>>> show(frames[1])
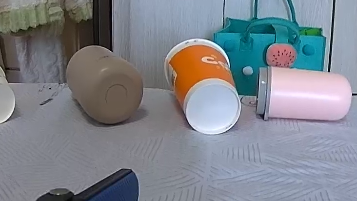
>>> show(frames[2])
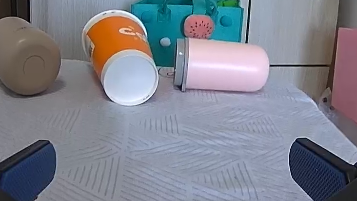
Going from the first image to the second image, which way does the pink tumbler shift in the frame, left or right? left
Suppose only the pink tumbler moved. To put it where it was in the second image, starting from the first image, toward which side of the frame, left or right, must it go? left
